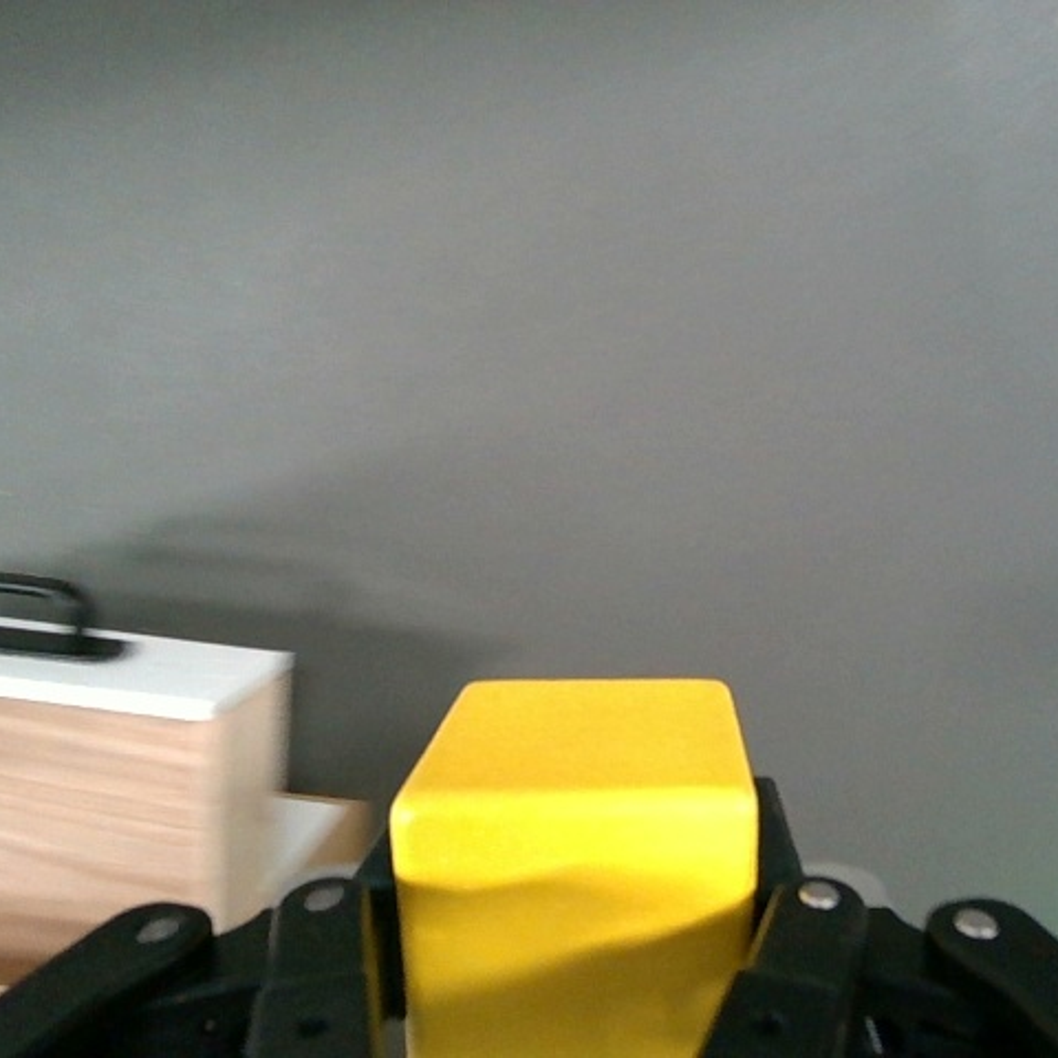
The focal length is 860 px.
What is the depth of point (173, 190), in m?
0.51
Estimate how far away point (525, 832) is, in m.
0.11
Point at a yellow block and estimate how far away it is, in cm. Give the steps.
Pixel: (574, 816)
Endpoints: (395, 869), (754, 869)
Size in the image = 754 − 395 = 359 px
Physical size ≈ 4.8 cm
Distance = focal length × physical size / size in the image = 860 × 4.8 / 359 = 11.5 cm
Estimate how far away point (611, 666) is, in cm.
55.6
